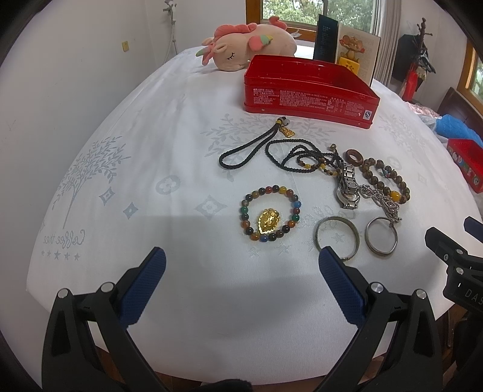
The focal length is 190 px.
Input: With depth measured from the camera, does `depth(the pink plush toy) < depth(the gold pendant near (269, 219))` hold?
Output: no
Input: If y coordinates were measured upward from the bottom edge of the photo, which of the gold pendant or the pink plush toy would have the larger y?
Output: the pink plush toy
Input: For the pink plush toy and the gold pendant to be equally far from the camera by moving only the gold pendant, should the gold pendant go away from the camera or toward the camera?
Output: away from the camera
